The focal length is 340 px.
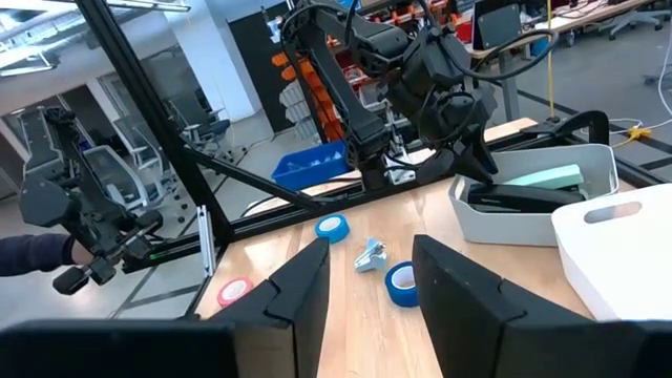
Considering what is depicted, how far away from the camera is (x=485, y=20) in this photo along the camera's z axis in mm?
1943

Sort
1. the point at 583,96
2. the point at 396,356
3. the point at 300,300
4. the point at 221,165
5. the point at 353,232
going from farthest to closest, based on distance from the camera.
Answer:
the point at 583,96, the point at 221,165, the point at 353,232, the point at 396,356, the point at 300,300

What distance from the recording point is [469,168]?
0.494 metres

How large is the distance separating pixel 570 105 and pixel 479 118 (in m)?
2.870

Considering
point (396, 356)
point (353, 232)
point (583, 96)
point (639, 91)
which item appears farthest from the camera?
point (583, 96)

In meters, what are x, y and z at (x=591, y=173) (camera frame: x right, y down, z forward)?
(0.358, -0.025, 0.475)

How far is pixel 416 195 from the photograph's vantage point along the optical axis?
678 mm

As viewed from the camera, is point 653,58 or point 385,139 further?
point 653,58

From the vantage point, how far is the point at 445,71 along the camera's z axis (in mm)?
416

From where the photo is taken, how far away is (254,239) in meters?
0.753

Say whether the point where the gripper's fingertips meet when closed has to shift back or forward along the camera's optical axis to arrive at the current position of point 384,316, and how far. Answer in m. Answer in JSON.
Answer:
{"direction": "forward", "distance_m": 0.329}

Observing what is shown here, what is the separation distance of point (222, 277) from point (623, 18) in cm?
532.5

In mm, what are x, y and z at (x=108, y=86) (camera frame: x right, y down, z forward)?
(-3092, -1419, 4575)

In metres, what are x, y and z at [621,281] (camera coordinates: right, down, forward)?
(0.266, 0.085, 0.316)

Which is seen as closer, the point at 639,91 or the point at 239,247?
the point at 239,247

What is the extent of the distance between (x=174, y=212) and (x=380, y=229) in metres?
3.612

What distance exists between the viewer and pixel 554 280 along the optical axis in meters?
0.395

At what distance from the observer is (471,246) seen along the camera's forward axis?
49.6 cm

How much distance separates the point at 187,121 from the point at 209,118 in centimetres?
32.5

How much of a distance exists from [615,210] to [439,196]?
0.295m

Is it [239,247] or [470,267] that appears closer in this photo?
[470,267]

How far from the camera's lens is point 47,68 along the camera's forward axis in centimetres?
437.3

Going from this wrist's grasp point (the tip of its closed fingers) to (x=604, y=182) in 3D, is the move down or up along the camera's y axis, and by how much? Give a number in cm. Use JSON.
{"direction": "up", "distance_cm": 3.1}

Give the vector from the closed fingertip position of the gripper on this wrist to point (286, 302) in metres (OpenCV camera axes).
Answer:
(-0.020, 0.003, -0.045)

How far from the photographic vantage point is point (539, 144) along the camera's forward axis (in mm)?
657

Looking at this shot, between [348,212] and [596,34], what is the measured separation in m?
5.120

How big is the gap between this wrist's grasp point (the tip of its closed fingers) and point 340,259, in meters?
0.479
